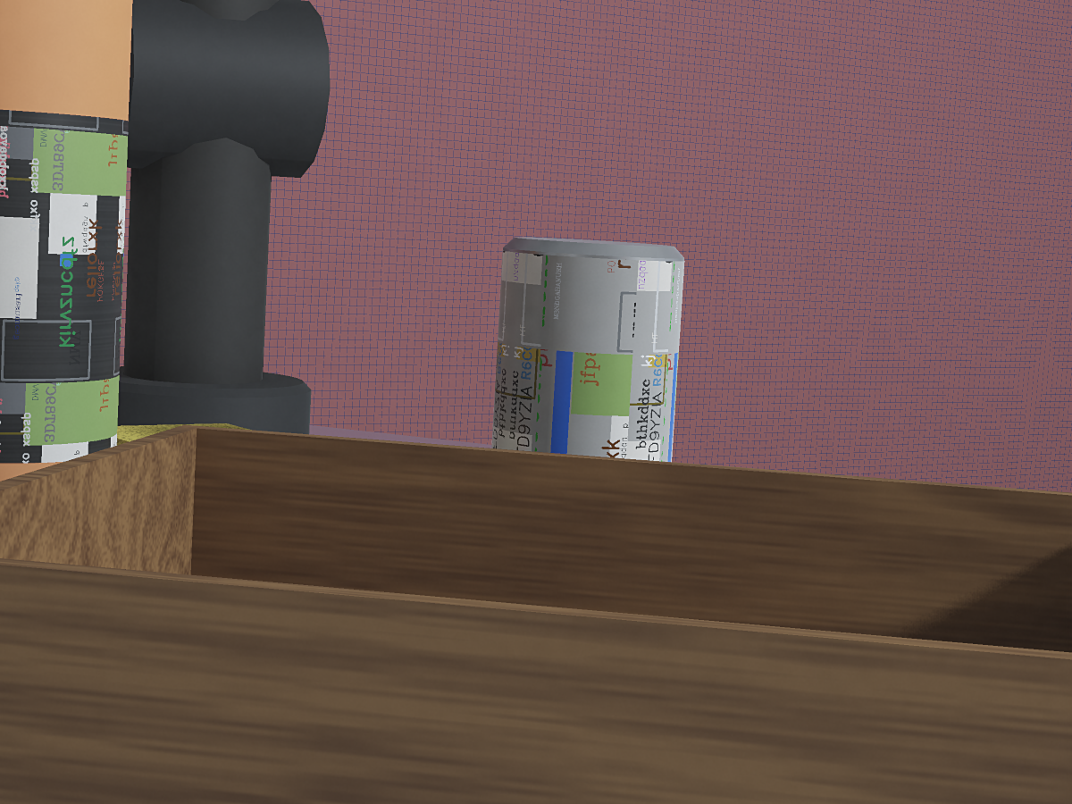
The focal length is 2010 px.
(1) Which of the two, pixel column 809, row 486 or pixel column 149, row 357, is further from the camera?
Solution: Pixel column 149, row 357.
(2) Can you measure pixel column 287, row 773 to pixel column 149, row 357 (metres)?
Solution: About 0.638 m.
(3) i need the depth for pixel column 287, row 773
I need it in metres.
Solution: About 0.394 m.
